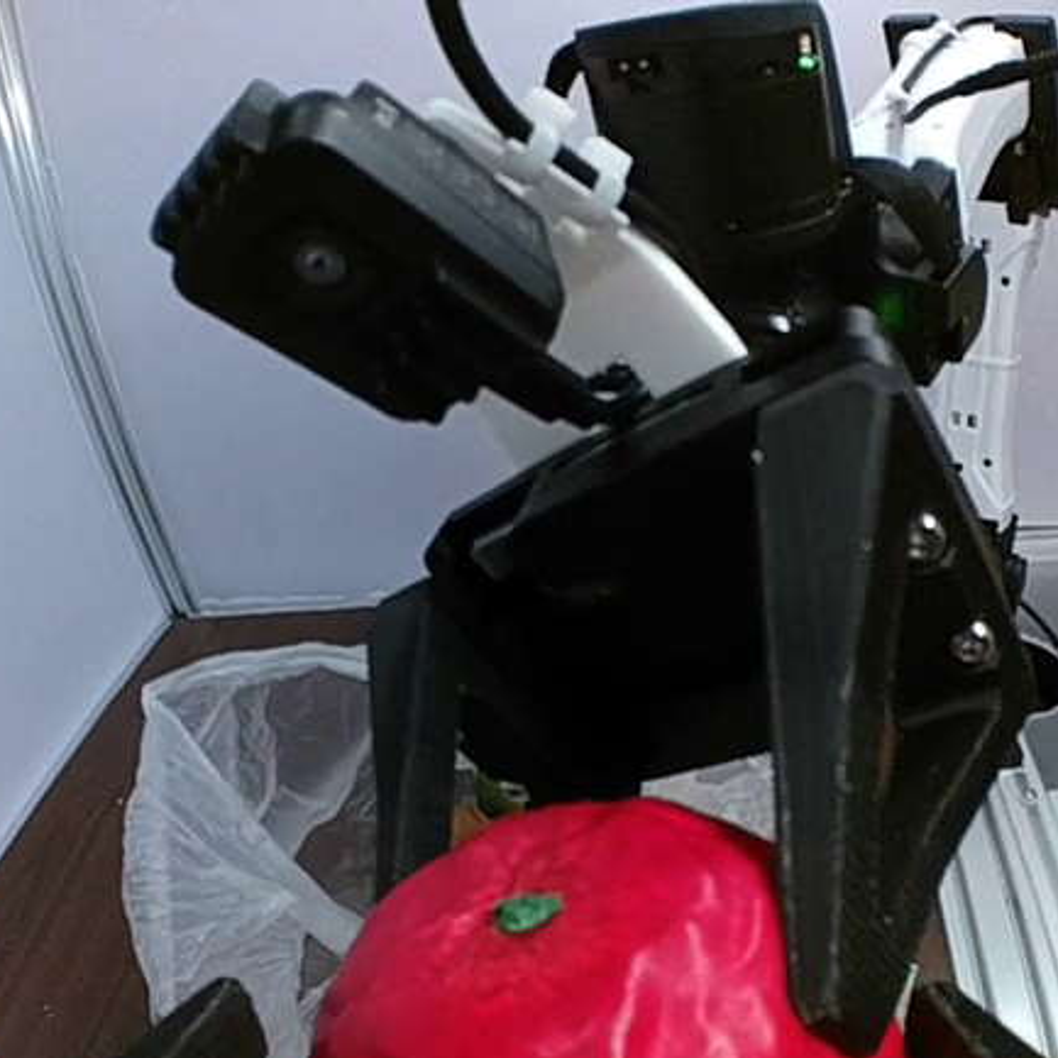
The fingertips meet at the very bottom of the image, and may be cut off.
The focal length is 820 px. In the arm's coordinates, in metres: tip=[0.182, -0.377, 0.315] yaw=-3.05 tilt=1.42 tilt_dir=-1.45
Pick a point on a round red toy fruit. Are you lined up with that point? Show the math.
Round red toy fruit: pixel (565, 1000)
Spot straight below the gripper: (582, 1038)
Offset right in the picture ≈ 0.003 m
Offset up in the picture ≈ -0.010 m (measured parallel to the ground, though from here the point appears above the landing spot)
Picture right, in the arm's axes = (cos(yaw), sin(yaw)) = (cos(-3.05), sin(-3.05)) = (-0.996, -0.091)
Picture up, in the arm's axes = (-sin(yaw), cos(yaw)) = (0.091, -0.996)
Move = offset right * picture right + offset up * picture up = 0.003 * (-0.996, -0.091) + (-0.010) * (0.091, -0.996) = (-0.004, 0.010) m
Goal = tip + move = (0.182, -0.377) + (-0.004, 0.010) = (0.178, -0.367) m
Distance to move = sqrt((-0.004)^2 + 0.010^2) = 0.011 m
Lined up (within 0.02 m)? 0.011 < 0.02, so yes
